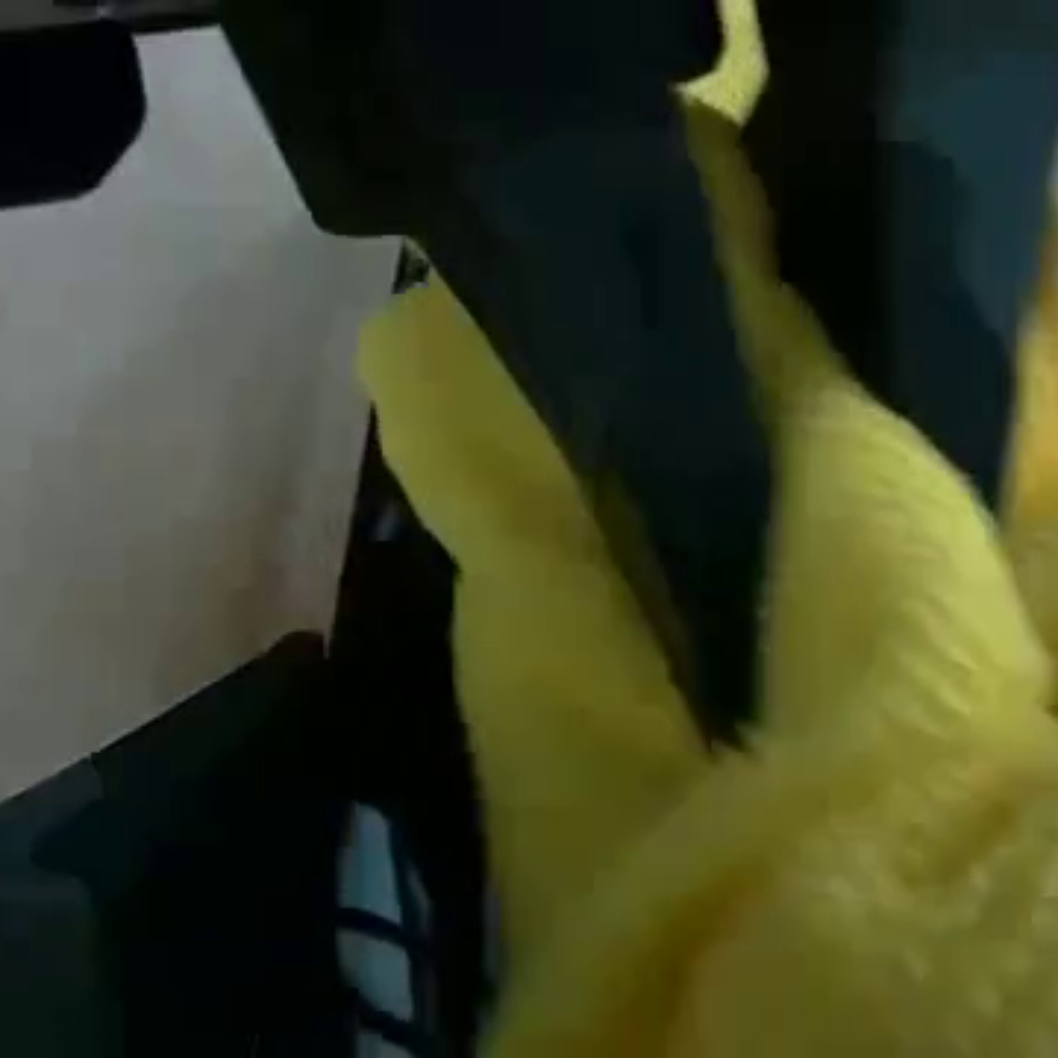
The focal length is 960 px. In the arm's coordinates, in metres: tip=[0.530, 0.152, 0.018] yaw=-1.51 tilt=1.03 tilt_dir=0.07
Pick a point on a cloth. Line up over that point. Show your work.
Cloth: pixel (839, 900)
Where the gripper would land: (680, 691)
Error right in the image ≈ 0.004 m
Error up in the image ≈ -0.036 m
Image right, in the arm's axes = (cos(yaw), sin(yaw)) = (cos(-1.51), sin(-1.51)) = (0.061, -0.998)
Image up, in the arm's axes = (-sin(yaw), cos(yaw)) = (0.998, 0.061)
Move = error right × image right + error up × image up = 0.004 × (0.061, -0.998) + (-0.036) × (0.998, 0.061) = (-0.036, -0.006) m
New position = tip + move = (0.530, 0.152) + (-0.036, -0.006) = (0.494, 0.146) m
Length of the move = √((-0.036)² + (-0.006)²) = 0.036 m
Lined up before moving (within 0.02 m)? 0.036 ≥ 0.02, so no
